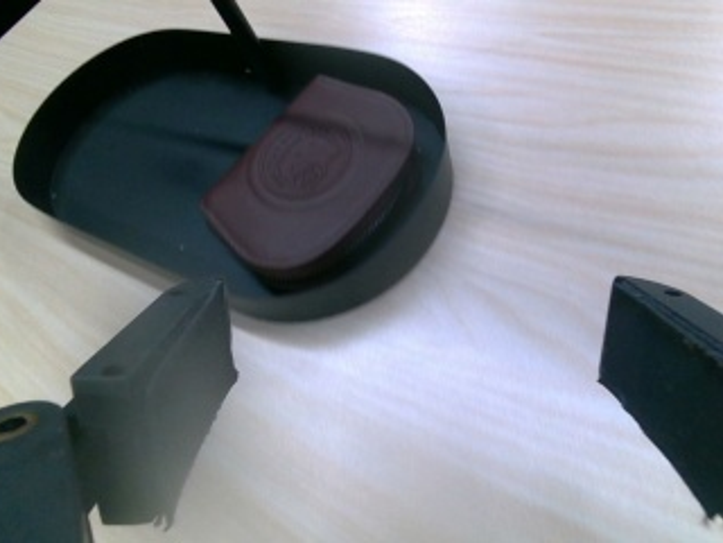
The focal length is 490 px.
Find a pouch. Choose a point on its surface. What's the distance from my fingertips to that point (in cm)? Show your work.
Where the fingertips would meet: pixel (410, 299), depth: about 11.2 cm
Pouch: pixel (317, 173), depth: about 23.7 cm
Forward = object depth - fingertip depth = 23.7 - 11.2 = 12.5 cm
Right of the fingertips: about -3.5 cm
Down from the fingertips: about -5.4 cm
Distance = sqrt(forward^2 + right^2 + down^2) = sqrt(12.5^2 + (-3.5)^2 + (-5.4)^2) = 14.1 cm
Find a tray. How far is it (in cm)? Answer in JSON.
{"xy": [425, 234], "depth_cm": 22.6}
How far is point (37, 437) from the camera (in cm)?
5.9
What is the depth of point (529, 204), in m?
0.232
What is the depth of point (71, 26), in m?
0.445
